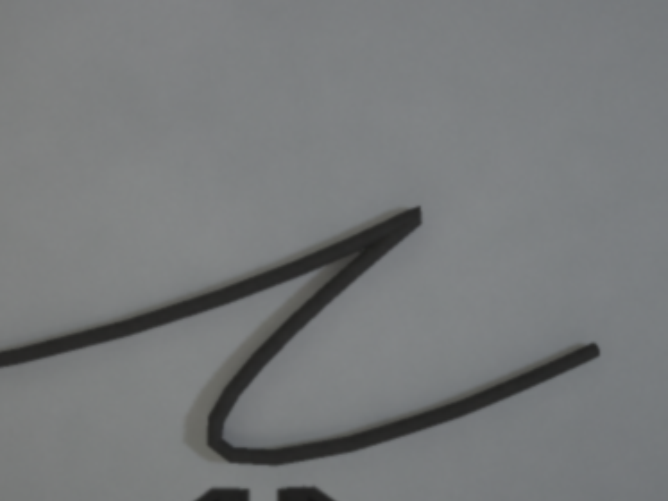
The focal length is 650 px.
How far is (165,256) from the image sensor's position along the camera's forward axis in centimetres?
17.7

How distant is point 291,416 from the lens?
17.4cm

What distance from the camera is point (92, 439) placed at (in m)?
0.168

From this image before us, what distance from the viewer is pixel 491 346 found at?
182 millimetres

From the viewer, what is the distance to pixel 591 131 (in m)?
0.194

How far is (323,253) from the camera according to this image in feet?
0.579

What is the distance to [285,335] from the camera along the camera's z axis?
17.2 cm

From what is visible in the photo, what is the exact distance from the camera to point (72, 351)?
0.171 meters

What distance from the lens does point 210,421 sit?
168 millimetres

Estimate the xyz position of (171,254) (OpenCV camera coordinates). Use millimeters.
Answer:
(-45, 1, 177)
